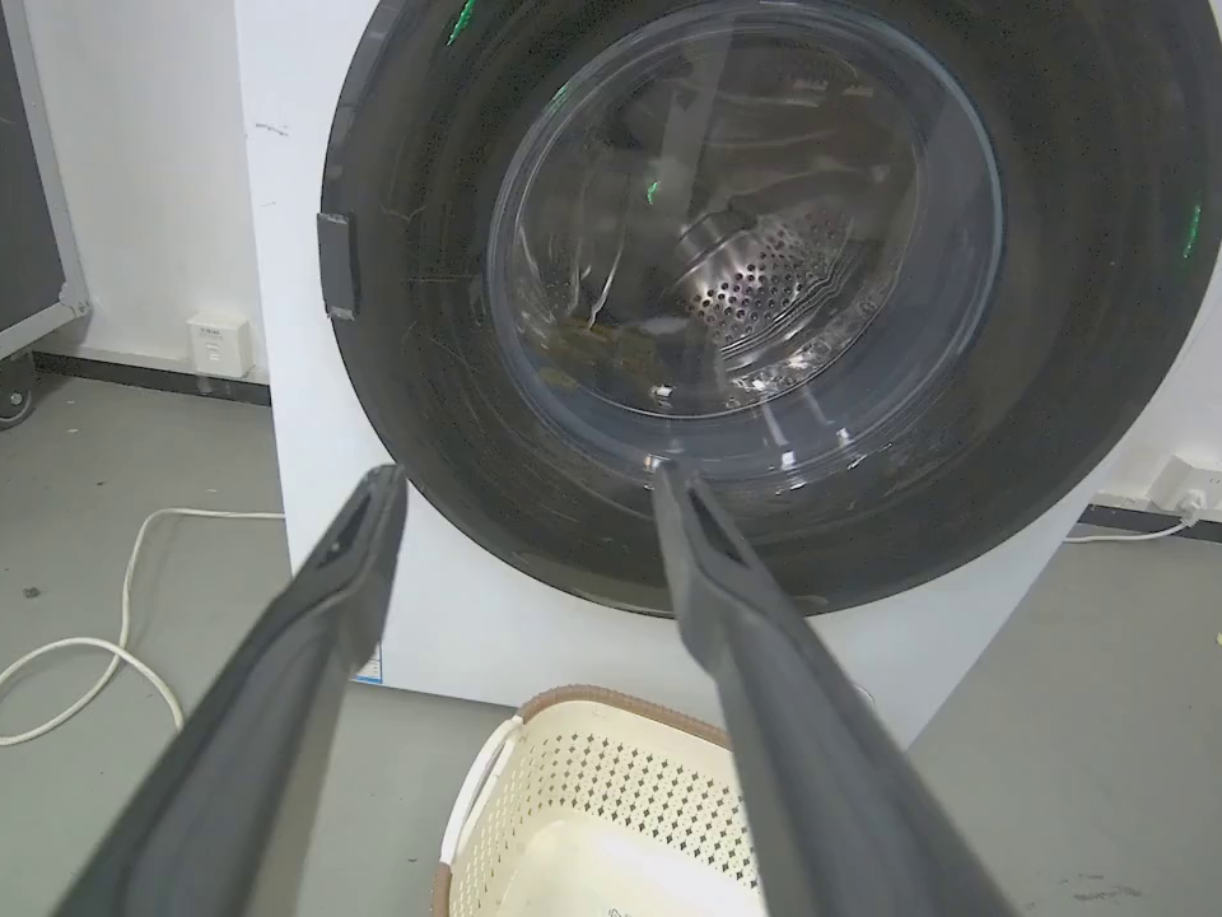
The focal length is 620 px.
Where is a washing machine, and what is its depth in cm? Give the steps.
Pixel: (798, 243)
Edges: (270, 371), (1167, 371)
Apparent size = 1167 − 270 = 897 px
Physical size ≈ 56.0 cm
Distance = focal length × physical size ÷ apparent size = 620 × 56.0 ÷ 897 = 38.7 cm
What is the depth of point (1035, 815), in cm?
60.8
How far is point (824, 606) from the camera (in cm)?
43.8
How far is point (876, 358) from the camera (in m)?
0.428
